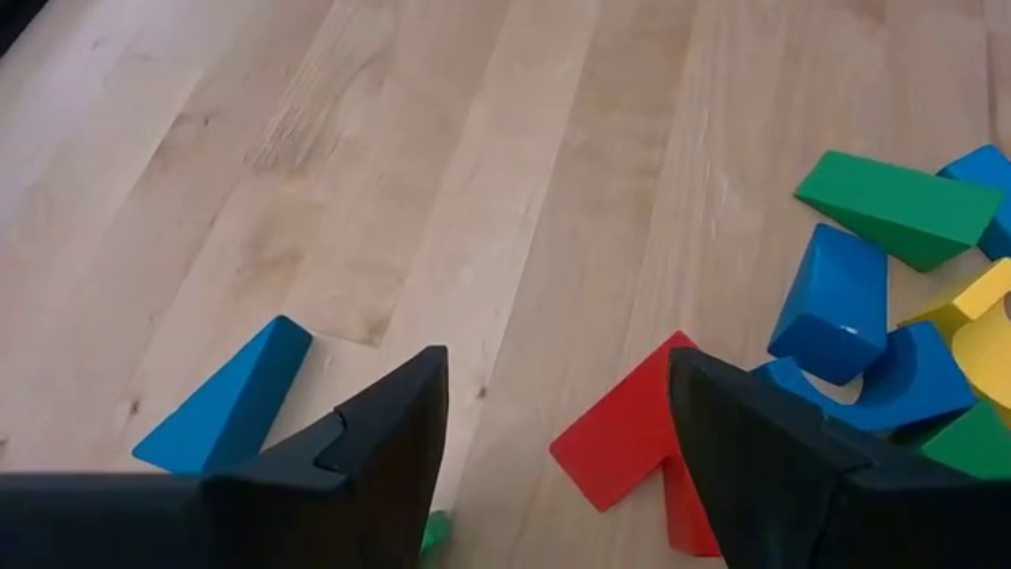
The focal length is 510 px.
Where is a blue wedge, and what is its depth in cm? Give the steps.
Location: (229, 403)
Edges: (208, 379), (264, 440)
Apparent span = sqrt((264 - 208)**2 + (440 - 379)**2) = 83 px
Actual span ~ 3.1 cm
Distance from the camera = focal length * actual span / apparent span = 510 * 3.1 / 83 = 19.0 cm
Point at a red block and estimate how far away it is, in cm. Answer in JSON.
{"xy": [624, 451], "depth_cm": 18.1}
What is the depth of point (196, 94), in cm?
25.4
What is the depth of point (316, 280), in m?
0.22
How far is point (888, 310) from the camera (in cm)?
20.3
